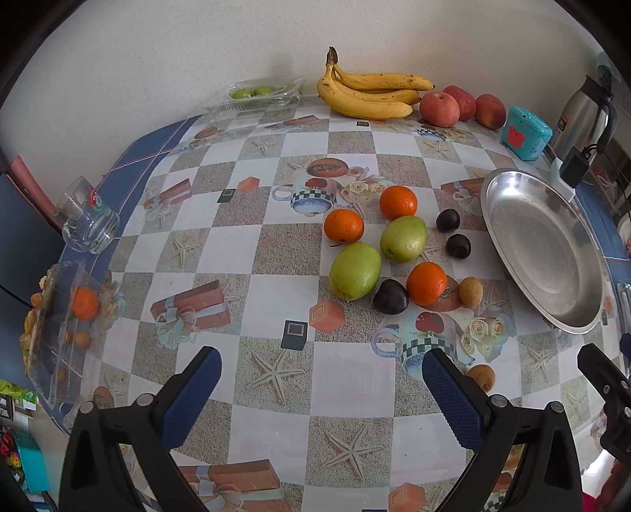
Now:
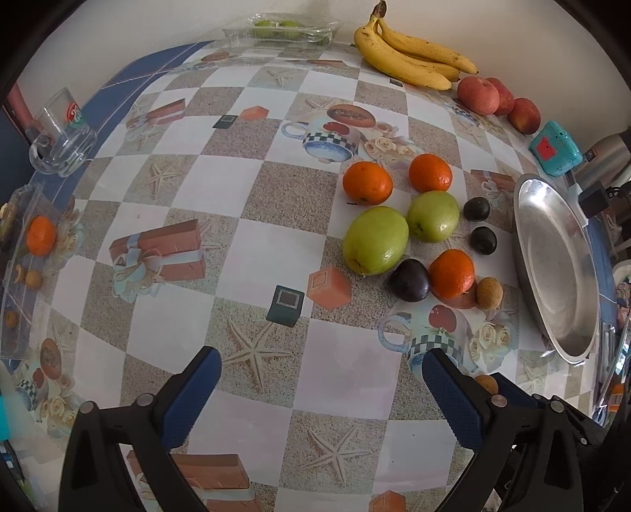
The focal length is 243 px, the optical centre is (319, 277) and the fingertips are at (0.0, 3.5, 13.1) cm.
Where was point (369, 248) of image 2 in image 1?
[346, 279]
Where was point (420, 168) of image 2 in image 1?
[386, 201]
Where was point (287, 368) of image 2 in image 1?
[302, 383]
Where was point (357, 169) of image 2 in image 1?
[331, 218]
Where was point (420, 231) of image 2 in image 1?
[392, 255]
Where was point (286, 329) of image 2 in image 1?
[297, 353]
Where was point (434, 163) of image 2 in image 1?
[397, 193]
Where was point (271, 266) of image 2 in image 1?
[279, 307]
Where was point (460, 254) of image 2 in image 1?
[428, 265]
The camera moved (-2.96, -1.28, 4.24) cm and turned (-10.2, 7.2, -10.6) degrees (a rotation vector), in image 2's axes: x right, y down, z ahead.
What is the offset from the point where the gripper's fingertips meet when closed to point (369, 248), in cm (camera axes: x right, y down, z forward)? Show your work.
Same point in image 1: (346, 279)
Lens distortion: small
With the camera's turn undone = (346, 279) rotated by (10.2, -7.2, 10.6) degrees = (319, 238)
Disparity in x = 319 - 369 = -50 px
Pixels from centre = 319 - 319 = 0 px
Depth = (focal length * move right - pixels from centre * move ahead) / disparity = (243 * (-2.96) - 0 * 4.24) / (-50) = (-719.28 - 0) / (-50) = -719.28 / (-50) = 14.4 cm
Right of the camera = (x - centre x) * depth / focal length = (369 - 319) * 14.4 / 243 = 3.0 cm
Down from the camera = (y - centre y) * depth / focal length = (248 - 277) * 14.4 / 243 = -1.7 cm
Offset = (right, down, depth) - fingertips = (3.0, -1.7, 14.4) - (0.0, 3.5, 13.1) = (3.0, -5.2, 1.3) cm
Between the fingers? no
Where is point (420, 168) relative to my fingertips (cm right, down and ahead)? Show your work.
Same point in image 1: (386, 201)
Lens distortion: too large to triangulate
Estimated depth: about 17.5 cm
Right of the camera: about 8.3 cm
Down from the camera: about -9.1 cm
Offset = (right, down, depth) - fingertips = (8.3, -9.1, 17.5) - (0.0, 3.5, 13.1) = (8.3, -12.6, 4.4) cm
Between the fingers? no
